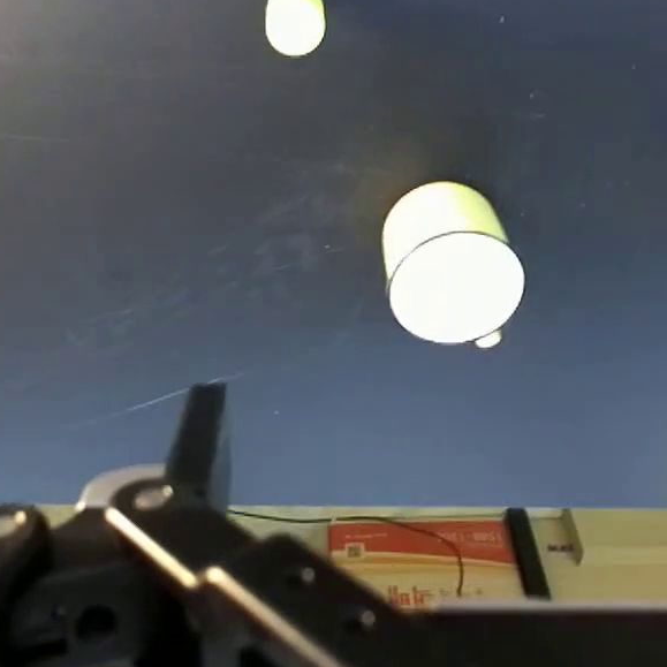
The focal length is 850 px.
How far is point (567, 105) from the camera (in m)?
0.604
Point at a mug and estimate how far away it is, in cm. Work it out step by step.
Location: (444, 207)
Edge pixels: (453, 182), (453, 343)
Size in pixels = 343 - 182 = 161 px
Actual size ≈ 12.1 cm
Distance = focal length × actual size / size in pixels = 850 × 12.1 / 161 = 63.9 cm
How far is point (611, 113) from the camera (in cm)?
60.8
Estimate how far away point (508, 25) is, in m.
0.569
